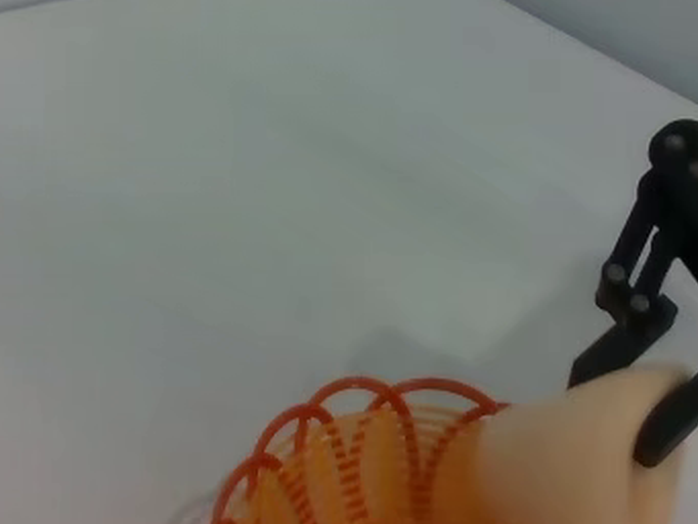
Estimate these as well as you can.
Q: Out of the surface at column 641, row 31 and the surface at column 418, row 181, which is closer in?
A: the surface at column 418, row 181
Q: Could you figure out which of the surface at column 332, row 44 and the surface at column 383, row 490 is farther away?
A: the surface at column 332, row 44
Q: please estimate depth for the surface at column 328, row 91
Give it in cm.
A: about 68.4 centimetres
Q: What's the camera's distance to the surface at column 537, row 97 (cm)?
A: about 80.8 centimetres
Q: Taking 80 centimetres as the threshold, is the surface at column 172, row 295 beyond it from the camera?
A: nope
